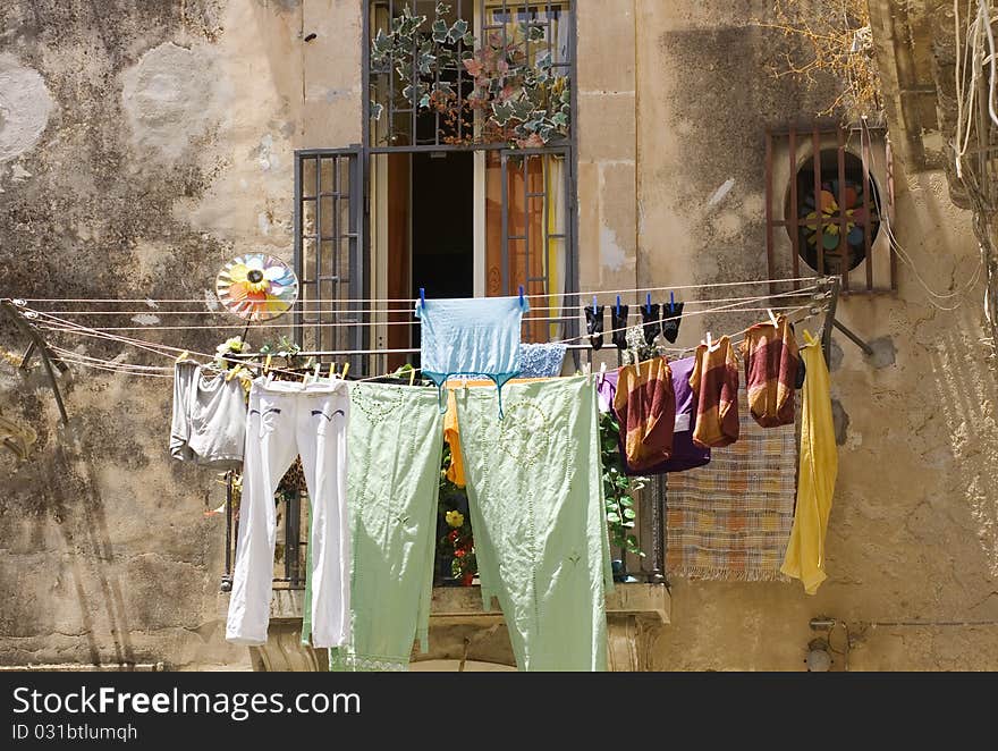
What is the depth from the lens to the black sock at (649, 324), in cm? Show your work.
Opposite edges: (650, 303), (651, 346)
True size across the view: about 20.9 cm
Apparent size = sqrt((651 - 650)^2 + (346 - 303)^2) = 43 px
Focal length: about 2010 px
Distance = focal length * true size / apparent size = 2010 * 20.9 / 43 = 977.0 cm
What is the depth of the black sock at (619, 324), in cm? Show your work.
Opposite edges: (619, 304), (619, 349)
True size across the view: about 22.2 cm
Apparent size = 349 - 304 = 45 px
Distance = focal length * true size / apparent size = 2010 * 22.2 / 45 = 991.6 cm
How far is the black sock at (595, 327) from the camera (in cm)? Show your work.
Opposite edges: (594, 304), (593, 349)
True size across the view: about 22.0 cm
Apparent size = sqrt((594 - 593)^2 + (349 - 304)^2) = 45 px
Distance = focal length * true size / apparent size = 2010 * 22.0 / 45 = 982.7 cm
